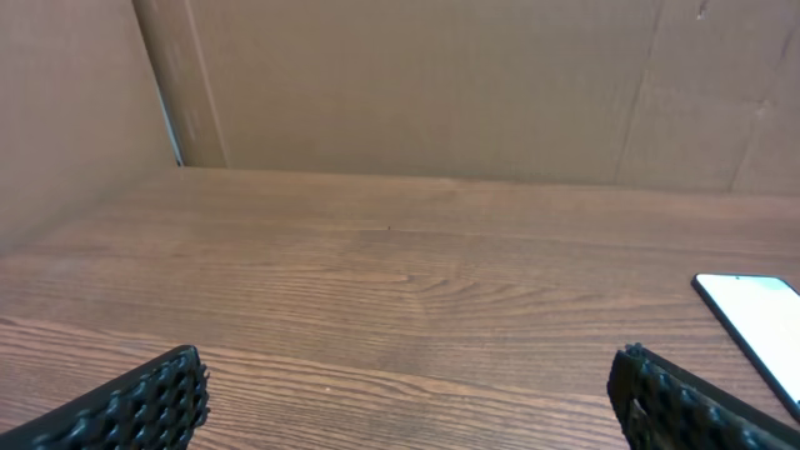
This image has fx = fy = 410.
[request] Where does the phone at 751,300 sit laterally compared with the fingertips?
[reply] right 297 mm
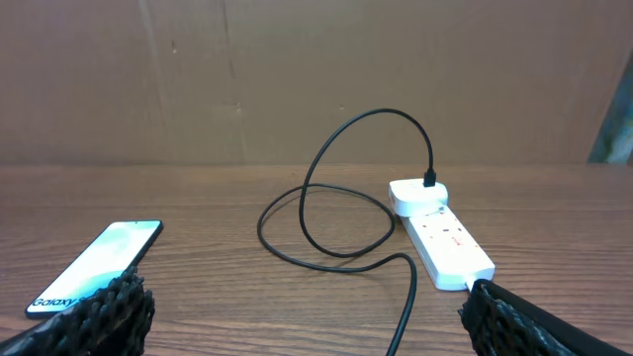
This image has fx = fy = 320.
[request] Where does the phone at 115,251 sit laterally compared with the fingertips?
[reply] left 248 mm
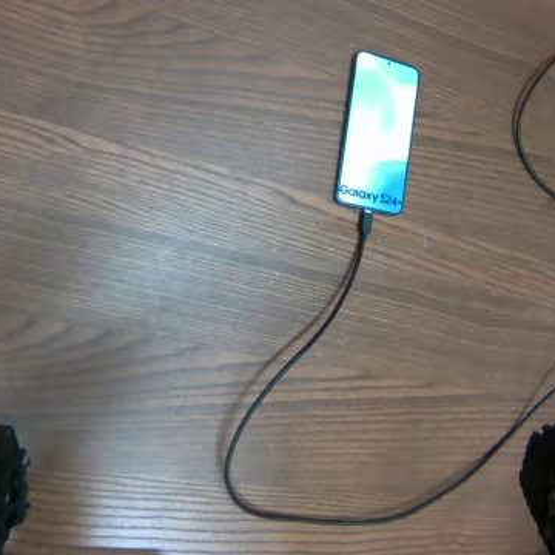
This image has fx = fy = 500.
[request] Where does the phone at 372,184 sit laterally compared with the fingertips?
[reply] right 106 mm
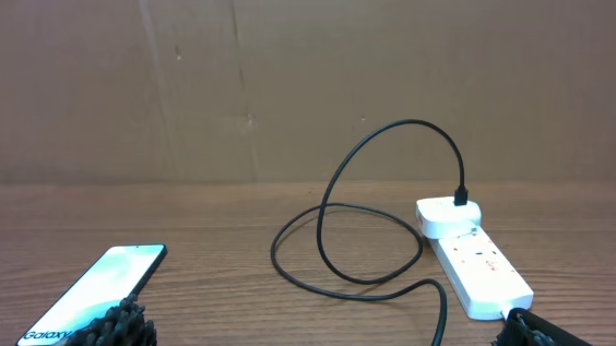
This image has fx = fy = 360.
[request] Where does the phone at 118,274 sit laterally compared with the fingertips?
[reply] left 245 mm
